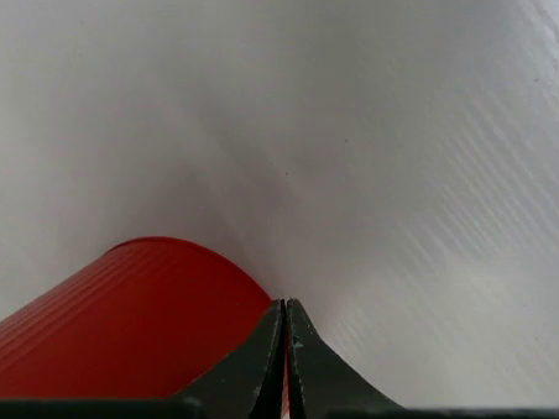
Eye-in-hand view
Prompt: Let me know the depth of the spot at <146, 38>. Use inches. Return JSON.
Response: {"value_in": 6.5}

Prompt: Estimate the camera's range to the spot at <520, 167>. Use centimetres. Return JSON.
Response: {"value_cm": 13.7}

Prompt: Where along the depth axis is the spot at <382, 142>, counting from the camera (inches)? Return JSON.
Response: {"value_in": 5.8}

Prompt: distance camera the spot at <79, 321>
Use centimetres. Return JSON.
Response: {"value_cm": 13.4}

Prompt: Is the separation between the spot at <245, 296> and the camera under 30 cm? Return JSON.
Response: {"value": true}

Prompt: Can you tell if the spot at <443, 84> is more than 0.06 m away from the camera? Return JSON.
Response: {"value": true}

